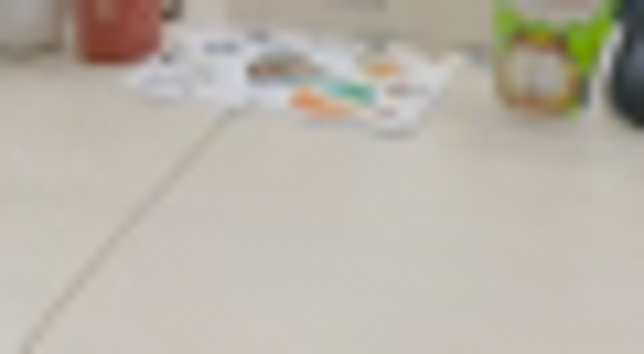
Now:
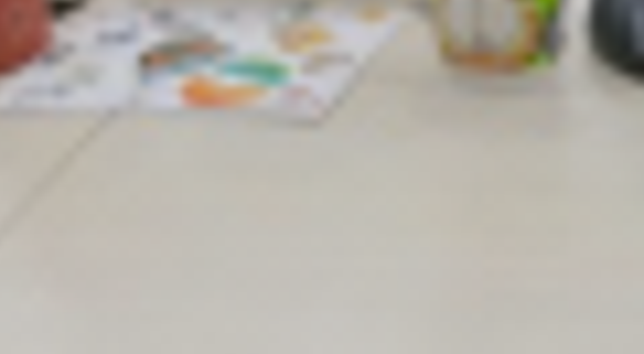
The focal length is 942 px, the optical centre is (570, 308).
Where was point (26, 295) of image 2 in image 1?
[199, 235]
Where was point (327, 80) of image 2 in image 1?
[409, 105]
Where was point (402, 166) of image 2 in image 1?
[475, 175]
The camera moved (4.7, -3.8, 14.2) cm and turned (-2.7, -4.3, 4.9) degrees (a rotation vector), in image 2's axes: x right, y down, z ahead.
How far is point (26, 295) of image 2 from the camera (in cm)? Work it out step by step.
Same point in image 1: (199, 235)
Lens distortion: too large to triangulate
Estimated depth ≈ 30.5 cm
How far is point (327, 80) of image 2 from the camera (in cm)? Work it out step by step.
Same point in image 1: (409, 105)
Lens distortion: too large to triangulate
Estimated depth ≈ 43.8 cm
